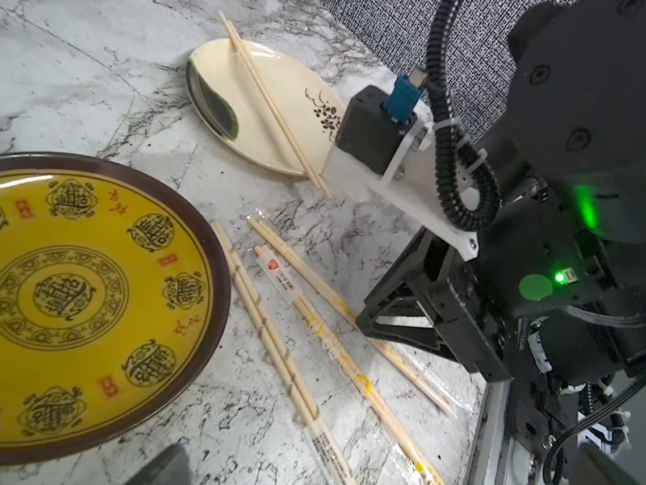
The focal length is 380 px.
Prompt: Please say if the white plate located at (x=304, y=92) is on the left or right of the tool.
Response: left

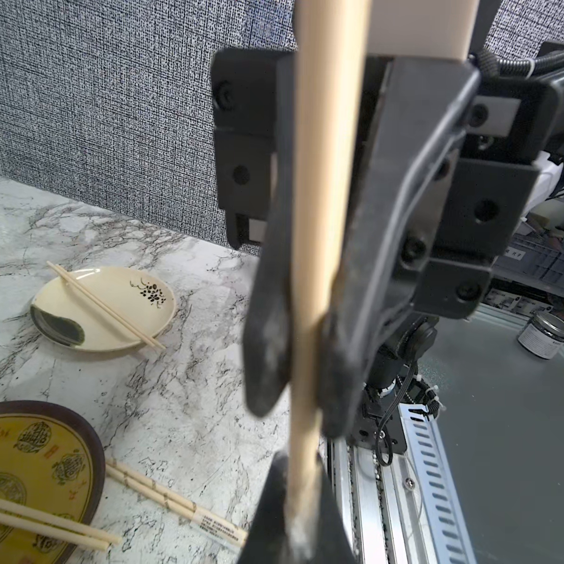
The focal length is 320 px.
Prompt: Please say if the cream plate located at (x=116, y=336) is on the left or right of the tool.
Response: left

